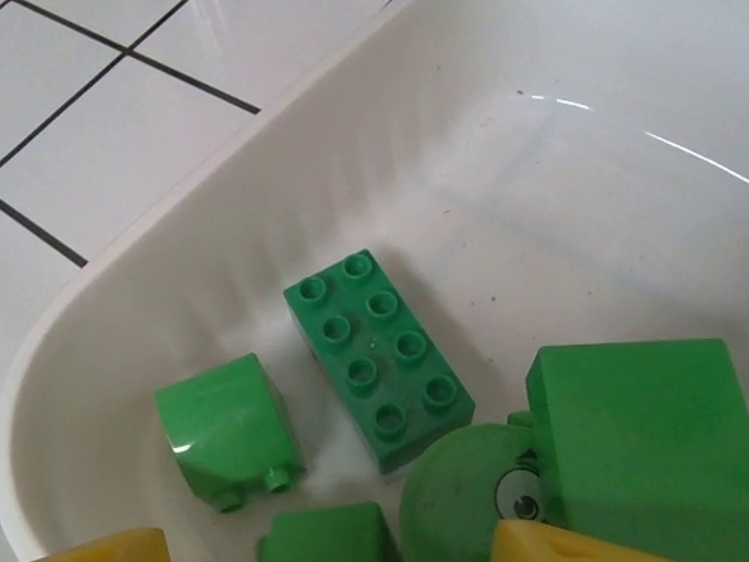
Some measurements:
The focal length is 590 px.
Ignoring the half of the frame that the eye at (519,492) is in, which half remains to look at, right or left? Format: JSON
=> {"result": "left"}
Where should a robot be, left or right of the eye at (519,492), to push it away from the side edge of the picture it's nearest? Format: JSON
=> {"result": "right"}
